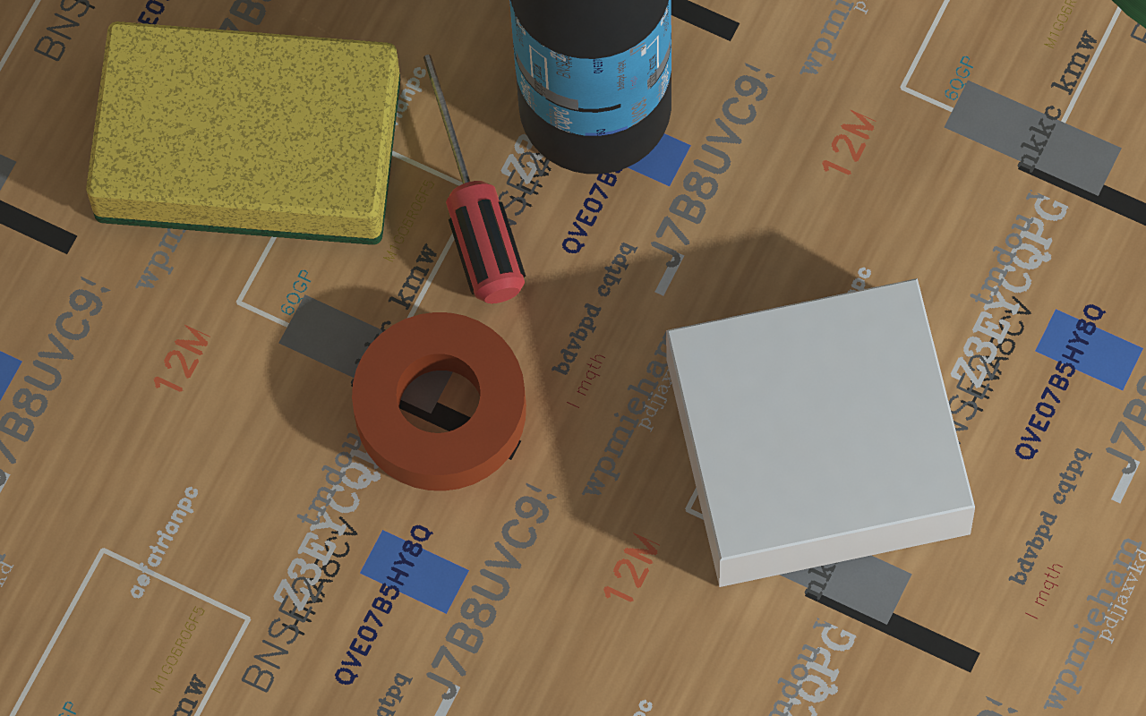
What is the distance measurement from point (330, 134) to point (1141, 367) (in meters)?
0.324

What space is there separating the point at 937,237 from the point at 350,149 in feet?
0.754

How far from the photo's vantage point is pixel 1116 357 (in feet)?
6.407

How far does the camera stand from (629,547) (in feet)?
6.336

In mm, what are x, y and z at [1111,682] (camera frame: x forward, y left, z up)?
(1909, -202, -122)

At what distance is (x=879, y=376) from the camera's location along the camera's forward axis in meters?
1.915

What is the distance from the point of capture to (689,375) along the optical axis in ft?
6.289

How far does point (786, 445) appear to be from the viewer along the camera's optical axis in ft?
6.256

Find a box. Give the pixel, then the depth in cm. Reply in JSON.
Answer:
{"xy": [819, 432], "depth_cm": 190.8}

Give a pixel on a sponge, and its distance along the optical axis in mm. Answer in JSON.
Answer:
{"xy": [244, 132], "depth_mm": 1958}

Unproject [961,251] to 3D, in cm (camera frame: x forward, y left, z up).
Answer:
(196.9, -15.0, 4.1)

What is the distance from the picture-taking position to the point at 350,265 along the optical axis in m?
1.972

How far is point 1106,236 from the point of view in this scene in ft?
6.461

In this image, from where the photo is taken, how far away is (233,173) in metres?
1.953

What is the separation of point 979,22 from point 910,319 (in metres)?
0.144

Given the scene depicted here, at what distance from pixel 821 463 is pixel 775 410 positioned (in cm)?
2.7
